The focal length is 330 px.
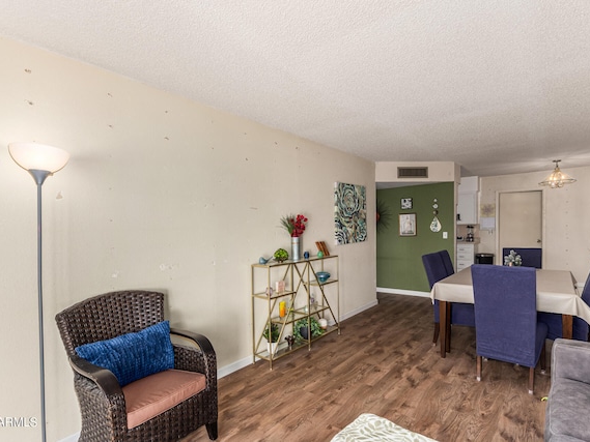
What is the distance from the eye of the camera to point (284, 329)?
356 centimetres

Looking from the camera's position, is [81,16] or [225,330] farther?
[225,330]

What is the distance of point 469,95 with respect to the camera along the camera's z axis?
8.77 ft

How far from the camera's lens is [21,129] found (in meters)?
1.90

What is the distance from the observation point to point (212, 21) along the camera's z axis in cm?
168

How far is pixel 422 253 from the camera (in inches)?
239

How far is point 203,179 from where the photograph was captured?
2838 mm

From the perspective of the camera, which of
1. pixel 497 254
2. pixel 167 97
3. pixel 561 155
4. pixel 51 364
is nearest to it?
pixel 51 364

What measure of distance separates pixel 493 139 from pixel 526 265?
5.91 ft

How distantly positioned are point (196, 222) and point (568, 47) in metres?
2.79

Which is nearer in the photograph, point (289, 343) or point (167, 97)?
point (167, 97)

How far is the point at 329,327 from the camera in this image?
13.4 ft

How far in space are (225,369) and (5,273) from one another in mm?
1834

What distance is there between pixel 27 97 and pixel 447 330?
3.84 metres

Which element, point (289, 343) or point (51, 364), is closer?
point (51, 364)

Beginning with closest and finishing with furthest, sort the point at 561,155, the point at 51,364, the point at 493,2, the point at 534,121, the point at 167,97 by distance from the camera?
the point at 493,2, the point at 51,364, the point at 167,97, the point at 534,121, the point at 561,155

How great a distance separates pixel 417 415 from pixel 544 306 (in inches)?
57.3

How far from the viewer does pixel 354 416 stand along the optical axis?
2304 mm

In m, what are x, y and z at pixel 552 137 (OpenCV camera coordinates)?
(3.10, -1.01, 3.94)

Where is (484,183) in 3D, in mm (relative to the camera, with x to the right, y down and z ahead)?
(4189, -823, 7218)

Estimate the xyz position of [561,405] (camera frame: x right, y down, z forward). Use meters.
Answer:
(1.29, 0.89, 1.58)

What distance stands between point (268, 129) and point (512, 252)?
3.38 metres

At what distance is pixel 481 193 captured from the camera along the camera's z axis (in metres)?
7.23
